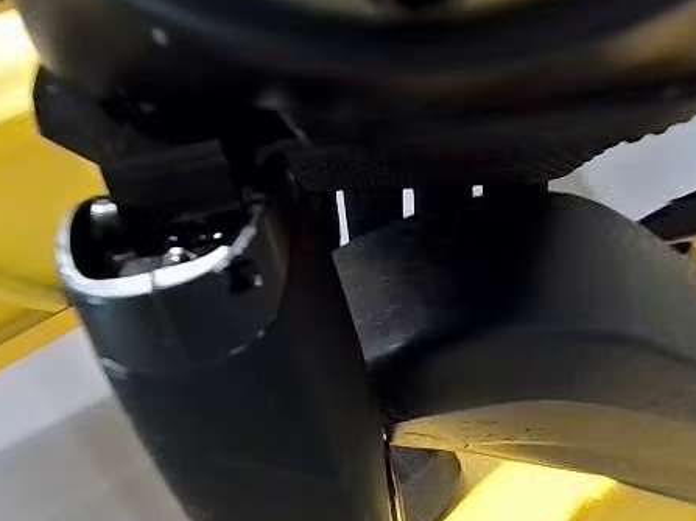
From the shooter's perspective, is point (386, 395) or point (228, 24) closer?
point (228, 24)

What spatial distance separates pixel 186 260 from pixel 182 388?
0.02 metres

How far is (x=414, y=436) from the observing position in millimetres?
90

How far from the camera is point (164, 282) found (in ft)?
0.19

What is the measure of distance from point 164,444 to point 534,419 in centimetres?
6.7

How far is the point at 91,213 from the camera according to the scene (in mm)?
64

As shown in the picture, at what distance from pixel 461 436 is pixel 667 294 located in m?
0.06

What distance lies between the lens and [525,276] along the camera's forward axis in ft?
0.29

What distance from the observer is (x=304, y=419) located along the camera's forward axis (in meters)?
0.07

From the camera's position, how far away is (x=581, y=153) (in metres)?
0.07

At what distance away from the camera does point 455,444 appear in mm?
95

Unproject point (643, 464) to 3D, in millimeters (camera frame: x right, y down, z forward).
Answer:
(69, 48, 101)

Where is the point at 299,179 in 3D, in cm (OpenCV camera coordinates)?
(-0.7, -1.1, 6.9)

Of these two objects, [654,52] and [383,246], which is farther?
[383,246]

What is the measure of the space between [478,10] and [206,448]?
0.07m

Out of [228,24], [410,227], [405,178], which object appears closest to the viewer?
[228,24]

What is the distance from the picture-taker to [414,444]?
0.09m

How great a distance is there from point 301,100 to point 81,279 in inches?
1.33

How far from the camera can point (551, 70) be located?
2.16 inches

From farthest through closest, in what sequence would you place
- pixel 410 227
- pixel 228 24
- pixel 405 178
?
pixel 410 227 > pixel 405 178 > pixel 228 24

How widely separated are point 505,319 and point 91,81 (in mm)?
70

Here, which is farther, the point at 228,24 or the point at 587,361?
the point at 587,361

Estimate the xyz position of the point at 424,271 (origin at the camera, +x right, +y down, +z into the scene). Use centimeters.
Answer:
(1.5, 0.2, 9.4)
